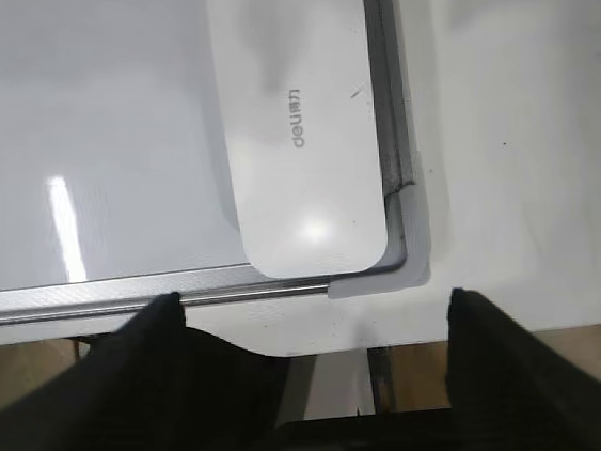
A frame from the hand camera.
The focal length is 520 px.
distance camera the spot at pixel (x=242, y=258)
258 millimetres
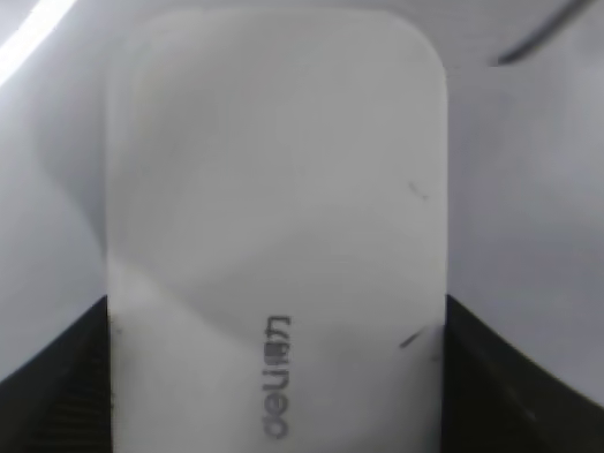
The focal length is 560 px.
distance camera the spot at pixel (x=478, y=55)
132 millimetres
